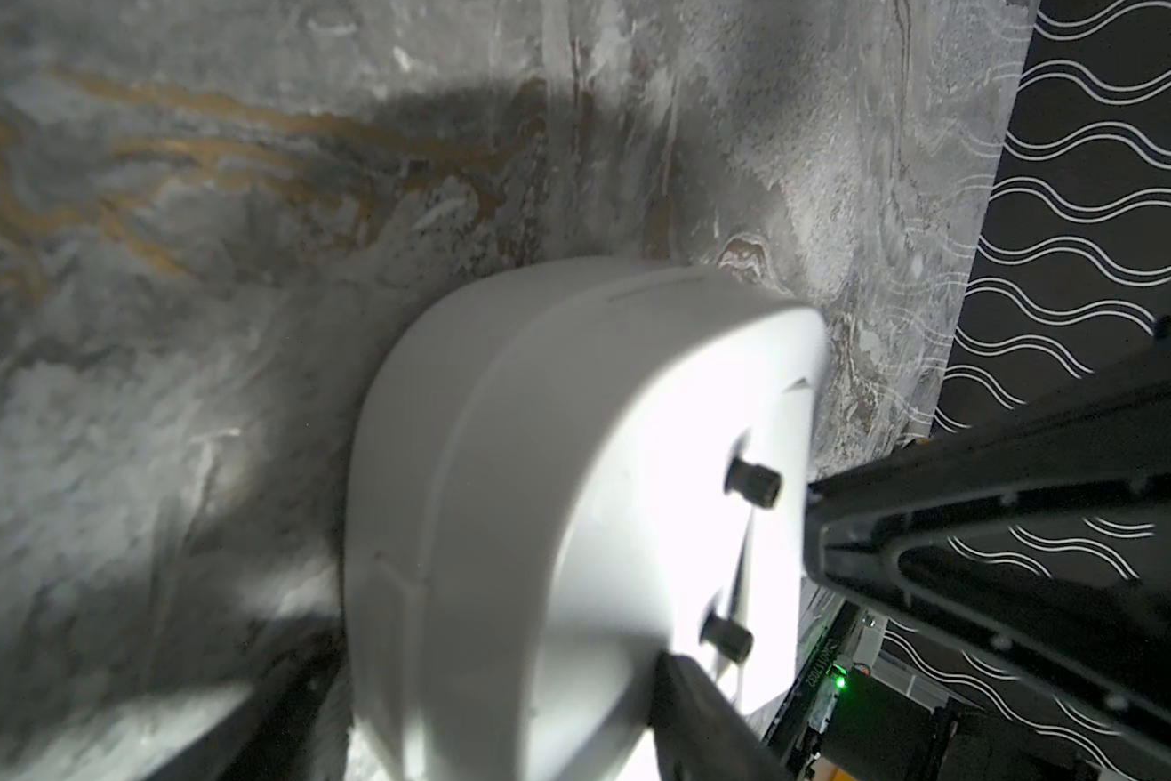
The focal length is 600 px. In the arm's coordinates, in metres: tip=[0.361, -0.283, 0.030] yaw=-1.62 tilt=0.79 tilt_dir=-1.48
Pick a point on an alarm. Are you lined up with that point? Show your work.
Alarm: pixel (541, 545)
Where the gripper would land if lowered vertically: (505, 696)
Gap right in the image ≈ -0.010 m (as if seen from straight overhead; perspective puts the point's pixel right of the landing spot)
Gap up in the image ≈ 0.041 m
Image right, in the arm's axes = (cos(yaw), sin(yaw)) = (cos(-1.62), sin(-1.62)) = (-0.049, -0.999)
Image up, in the arm's axes = (-sin(yaw), cos(yaw)) = (0.999, -0.049)
Move = gap right × image right + gap up × image up = -0.010 × (-0.049, -0.999) + 0.041 × (0.999, -0.049) = (0.041, 0.008) m
Target = tip + move = (0.361, -0.283) + (0.041, 0.008) = (0.402, -0.275) m
Length of the move = √(0.041² + 0.008²) = 0.042 m
Lined up (within 0.02 m)? 0.042 ≥ 0.02, so no
